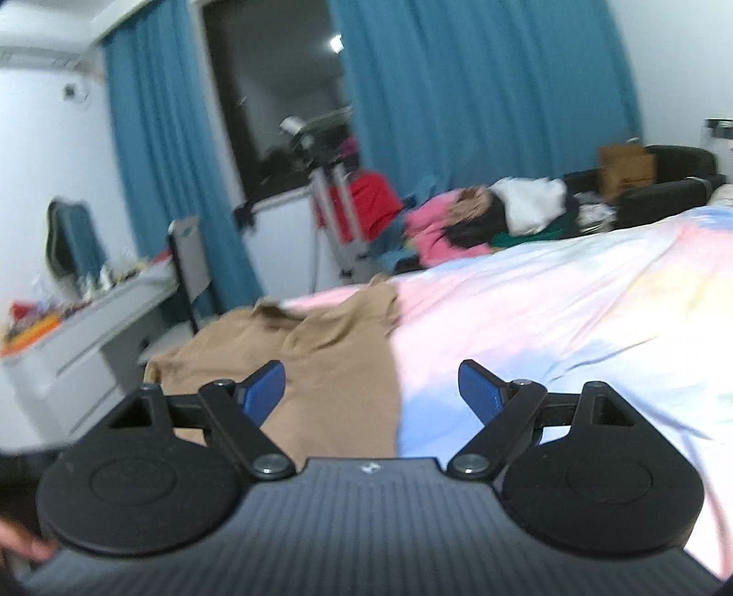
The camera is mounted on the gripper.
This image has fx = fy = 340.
- Please report the distance between the lens and the spot at (205, 193). No need to be exact. Don't use digits.
- one hundred sixty-three centimetres
- Please report the distance between the lens and the spot at (604, 310). No need to be exact. Don't use digits.
- forty-two centimetres
- Please report the distance between the lens and the spot at (131, 257). No need to be exact. Don't use digits.
- one hundred fifty-five centimetres
- Please report the distance between the lens and the spot at (283, 58). No need to be exact. Don't use digits.
- one hundred fifty-eight centimetres
- Please report the distance between the lens and the spot at (128, 65). No need to be exact. Don't use digits.
- one hundred thirty-six centimetres
- Please report the distance between the lens and the spot at (172, 39). No need to be exact. Don't use digits.
- one hundred thirty-one centimetres
- So how far away from us is the spot at (477, 80) in this picture? No need to be exact. Don't use digits.
- one hundred thirty-six centimetres
- How much distance lies between the spot at (604, 310) and the spot at (172, 39), point to point? No need to be exact. Don't use digits.
- two hundred twenty-eight centimetres
